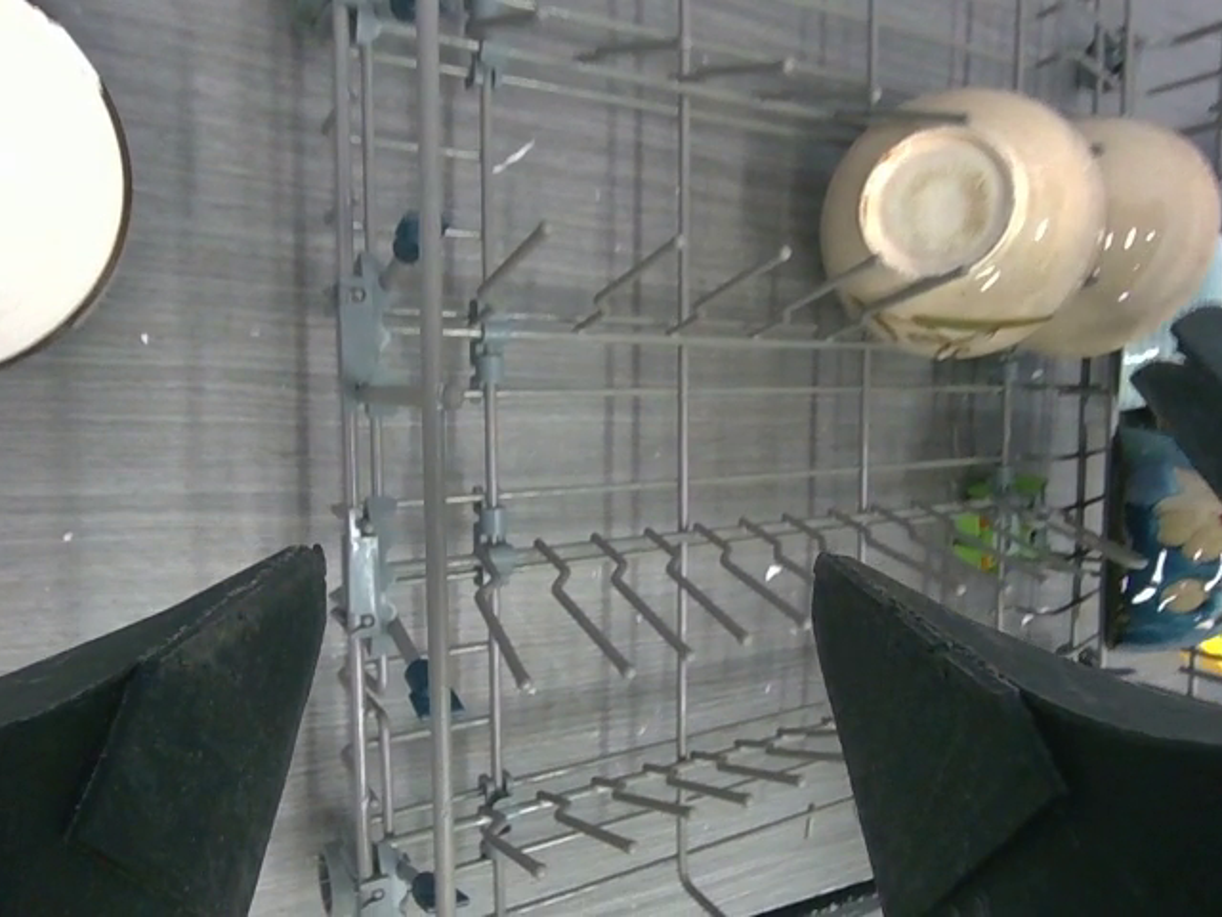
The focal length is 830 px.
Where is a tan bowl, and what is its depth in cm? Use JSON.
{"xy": [970, 199], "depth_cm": 31.3}
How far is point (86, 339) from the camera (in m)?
0.28
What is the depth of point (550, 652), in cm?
37.6
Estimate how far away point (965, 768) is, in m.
0.09
